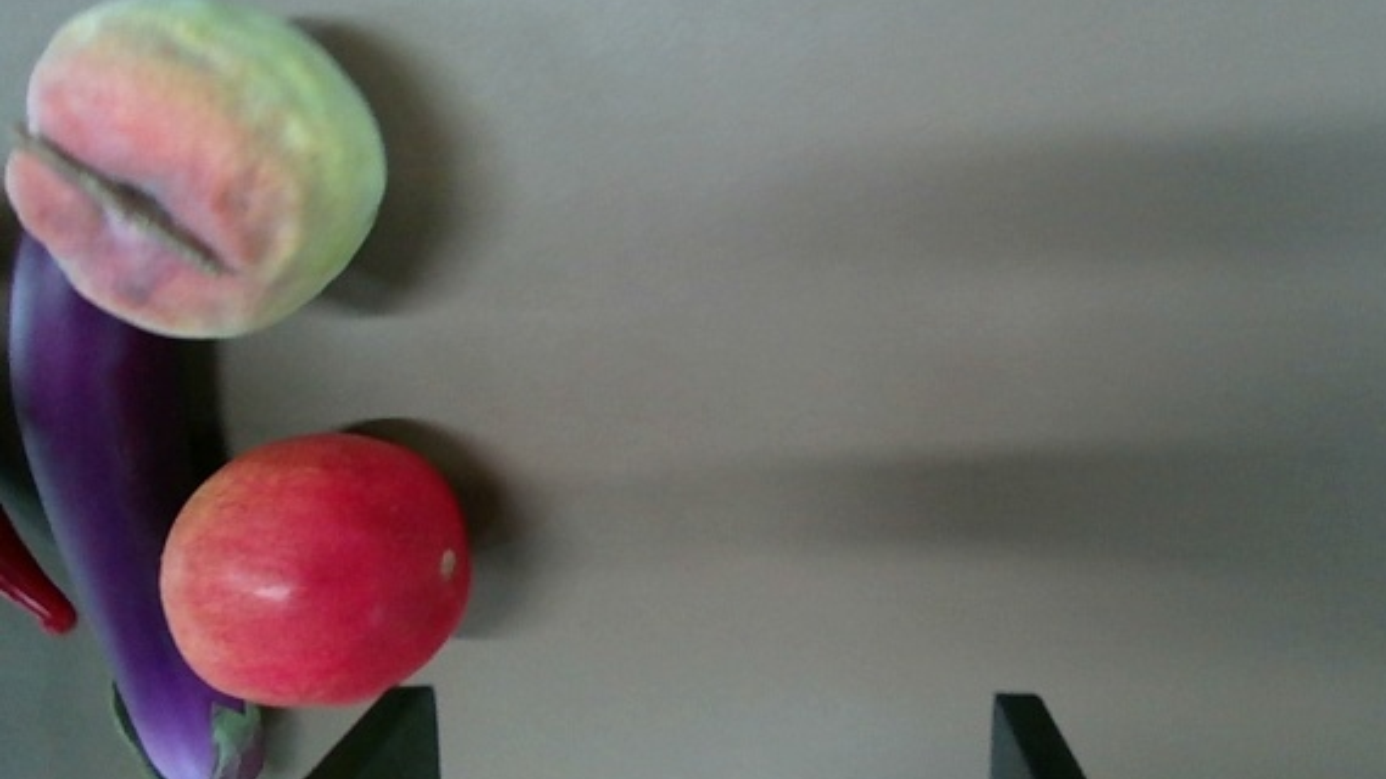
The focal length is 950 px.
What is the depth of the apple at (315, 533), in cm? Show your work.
Actual span ≈ 7.4 cm
Endpoints: (315, 434), (315, 707)
Apparent span = 707 − 434 = 273 px
Depth = focal length × actual span / apparent span = 950 × 7.4 / 273 = 25.8 cm
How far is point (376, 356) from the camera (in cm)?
28.8
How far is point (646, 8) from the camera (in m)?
0.241
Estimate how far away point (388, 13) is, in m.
0.252
